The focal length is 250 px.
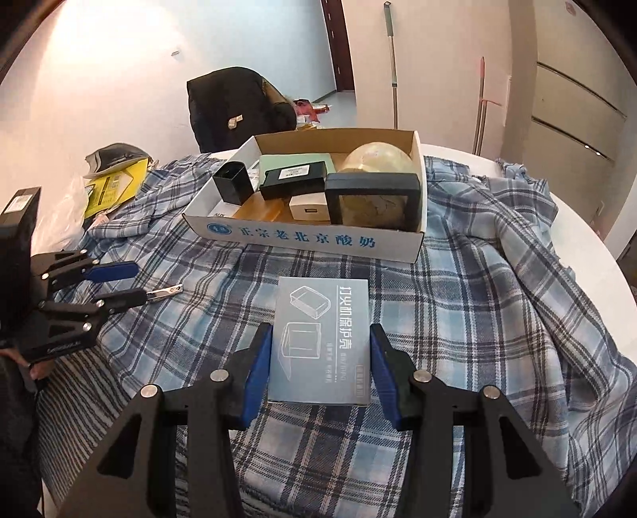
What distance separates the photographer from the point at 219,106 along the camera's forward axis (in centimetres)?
110.7

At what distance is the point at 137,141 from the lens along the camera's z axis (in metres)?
1.215

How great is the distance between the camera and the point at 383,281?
0.189 m

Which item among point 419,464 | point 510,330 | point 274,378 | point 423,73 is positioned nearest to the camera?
point 419,464

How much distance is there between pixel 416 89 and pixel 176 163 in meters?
1.316

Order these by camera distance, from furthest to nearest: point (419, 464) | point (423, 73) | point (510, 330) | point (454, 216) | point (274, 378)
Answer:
point (423, 73), point (454, 216), point (510, 330), point (274, 378), point (419, 464)

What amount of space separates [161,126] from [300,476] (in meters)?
2.052

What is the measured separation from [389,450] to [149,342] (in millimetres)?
219

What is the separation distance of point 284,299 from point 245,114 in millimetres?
1392

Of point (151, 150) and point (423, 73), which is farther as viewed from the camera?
point (151, 150)

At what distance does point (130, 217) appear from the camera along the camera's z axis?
12.48 inches

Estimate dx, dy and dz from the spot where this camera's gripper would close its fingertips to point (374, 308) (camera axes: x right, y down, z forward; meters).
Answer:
(0.041, -0.005, 0.048)

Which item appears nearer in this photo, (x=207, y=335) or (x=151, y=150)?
(x=207, y=335)

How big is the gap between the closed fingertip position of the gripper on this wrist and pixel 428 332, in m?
0.082

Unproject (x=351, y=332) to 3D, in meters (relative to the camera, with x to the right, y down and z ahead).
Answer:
(0.016, 0.031, 0.112)

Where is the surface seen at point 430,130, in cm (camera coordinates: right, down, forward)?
(68.4, -81.8, 119.9)

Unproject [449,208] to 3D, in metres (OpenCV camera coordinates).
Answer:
(0.136, -0.060, 0.222)

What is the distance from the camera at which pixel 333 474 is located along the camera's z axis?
0.108m

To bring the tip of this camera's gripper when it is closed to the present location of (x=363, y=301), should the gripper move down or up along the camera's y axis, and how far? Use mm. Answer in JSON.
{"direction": "up", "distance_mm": 19}

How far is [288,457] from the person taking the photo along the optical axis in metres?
0.118

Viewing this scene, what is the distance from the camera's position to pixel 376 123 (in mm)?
1340

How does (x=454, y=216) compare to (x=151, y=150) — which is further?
(x=151, y=150)

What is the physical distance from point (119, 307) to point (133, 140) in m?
1.772

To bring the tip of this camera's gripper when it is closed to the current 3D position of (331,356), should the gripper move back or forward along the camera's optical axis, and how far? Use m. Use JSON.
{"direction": "back", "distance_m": 0.022}

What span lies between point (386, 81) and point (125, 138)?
1.728 m

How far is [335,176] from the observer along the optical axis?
17.1 cm

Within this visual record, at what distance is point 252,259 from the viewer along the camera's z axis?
22.6 centimetres
